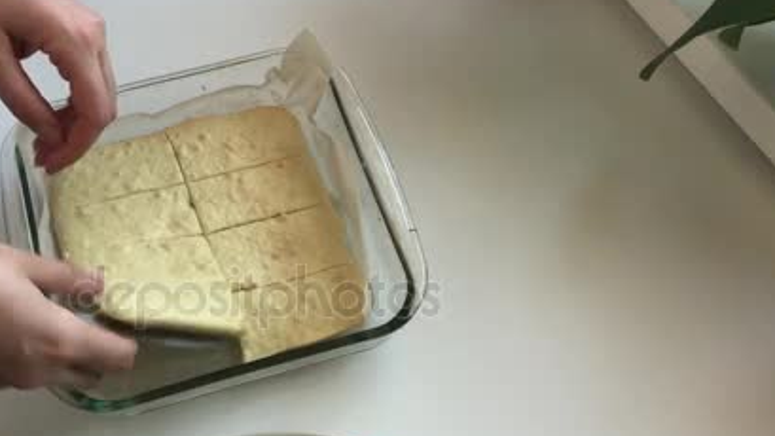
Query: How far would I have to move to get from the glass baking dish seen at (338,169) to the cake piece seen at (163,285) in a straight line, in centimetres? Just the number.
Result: 13.2
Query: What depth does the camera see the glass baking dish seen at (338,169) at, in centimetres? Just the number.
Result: 89.5
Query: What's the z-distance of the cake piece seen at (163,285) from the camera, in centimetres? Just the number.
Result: 83.0
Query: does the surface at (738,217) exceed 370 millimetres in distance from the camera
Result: Yes.
